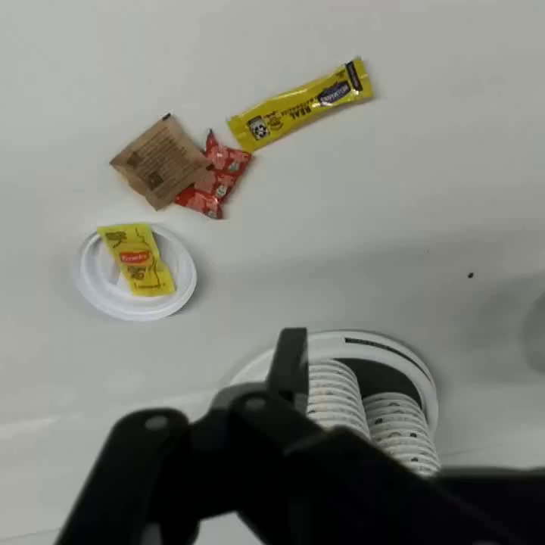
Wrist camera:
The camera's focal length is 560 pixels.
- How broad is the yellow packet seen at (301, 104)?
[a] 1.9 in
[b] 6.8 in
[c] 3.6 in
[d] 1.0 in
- [d]
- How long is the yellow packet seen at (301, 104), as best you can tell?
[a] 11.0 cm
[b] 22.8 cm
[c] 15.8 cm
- [a]
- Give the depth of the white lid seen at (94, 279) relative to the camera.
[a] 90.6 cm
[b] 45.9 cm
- [b]
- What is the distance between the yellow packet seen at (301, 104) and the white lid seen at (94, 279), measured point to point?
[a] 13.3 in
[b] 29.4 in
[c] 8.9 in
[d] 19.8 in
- [c]
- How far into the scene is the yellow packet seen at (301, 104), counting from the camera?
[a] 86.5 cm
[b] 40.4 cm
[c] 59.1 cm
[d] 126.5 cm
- [b]
